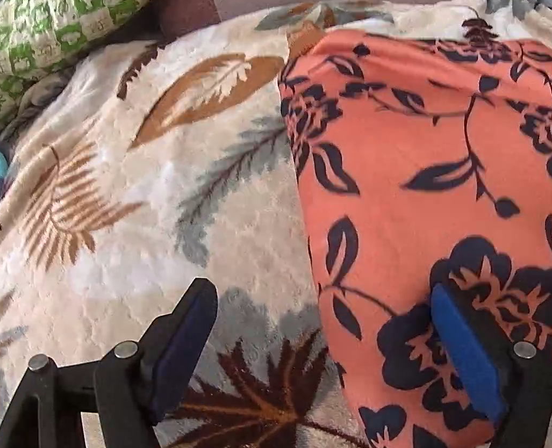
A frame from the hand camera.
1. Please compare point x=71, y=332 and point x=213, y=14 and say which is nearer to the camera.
Point x=71, y=332
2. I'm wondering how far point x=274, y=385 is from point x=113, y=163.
About 23.6 cm
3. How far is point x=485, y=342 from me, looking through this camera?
About 6.8 cm
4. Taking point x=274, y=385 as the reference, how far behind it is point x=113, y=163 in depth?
About 12.2 cm
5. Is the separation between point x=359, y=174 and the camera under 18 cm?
Yep
